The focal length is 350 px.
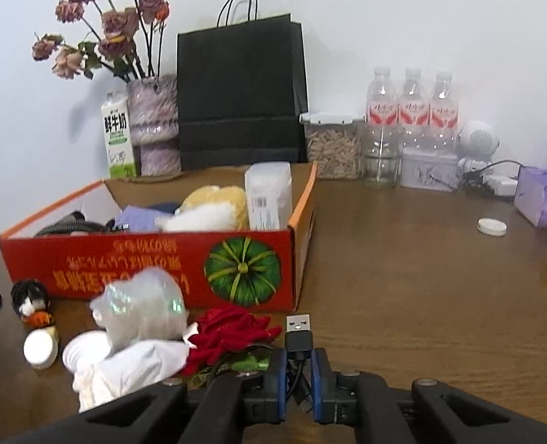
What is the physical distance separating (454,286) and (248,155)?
0.501 m

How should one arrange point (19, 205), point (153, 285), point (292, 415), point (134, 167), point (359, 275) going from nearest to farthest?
1. point (292, 415)
2. point (153, 285)
3. point (359, 275)
4. point (134, 167)
5. point (19, 205)

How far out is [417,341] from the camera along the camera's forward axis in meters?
0.230

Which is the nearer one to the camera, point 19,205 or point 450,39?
point 450,39

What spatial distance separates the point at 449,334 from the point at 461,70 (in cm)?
62.9

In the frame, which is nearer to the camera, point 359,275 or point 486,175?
point 359,275

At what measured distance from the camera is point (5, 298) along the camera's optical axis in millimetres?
335

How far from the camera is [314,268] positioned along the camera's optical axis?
34.4 cm

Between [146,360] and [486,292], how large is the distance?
28.7cm

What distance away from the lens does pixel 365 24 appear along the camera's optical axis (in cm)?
65.3

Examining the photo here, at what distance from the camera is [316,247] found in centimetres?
39.0

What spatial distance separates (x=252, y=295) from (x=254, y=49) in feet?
1.753

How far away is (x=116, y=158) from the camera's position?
0.812 meters

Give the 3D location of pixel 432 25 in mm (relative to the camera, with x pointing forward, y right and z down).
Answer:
(611, 319, -429)

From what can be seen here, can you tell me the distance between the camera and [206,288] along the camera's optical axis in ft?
0.911

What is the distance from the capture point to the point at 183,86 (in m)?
0.698

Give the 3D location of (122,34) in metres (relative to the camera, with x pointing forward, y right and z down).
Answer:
(0.595, -0.305, -0.387)

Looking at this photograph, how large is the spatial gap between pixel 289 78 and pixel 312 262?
16.30 inches

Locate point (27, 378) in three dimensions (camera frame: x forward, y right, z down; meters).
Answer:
(0.211, -0.200, 0.114)

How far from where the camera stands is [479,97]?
0.632 metres

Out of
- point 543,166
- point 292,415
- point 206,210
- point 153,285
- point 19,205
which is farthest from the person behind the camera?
point 19,205

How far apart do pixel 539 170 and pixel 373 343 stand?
434 millimetres

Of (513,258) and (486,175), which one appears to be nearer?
(513,258)
